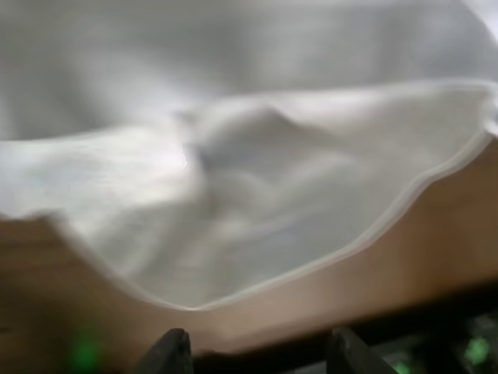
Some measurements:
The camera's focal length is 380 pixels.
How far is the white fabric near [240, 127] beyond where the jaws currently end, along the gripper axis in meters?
around 0.085 m
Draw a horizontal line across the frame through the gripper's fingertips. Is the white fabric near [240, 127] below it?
no
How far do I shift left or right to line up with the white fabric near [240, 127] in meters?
left 0.007 m
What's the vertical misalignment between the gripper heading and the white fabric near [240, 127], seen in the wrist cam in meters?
up 0.034 m
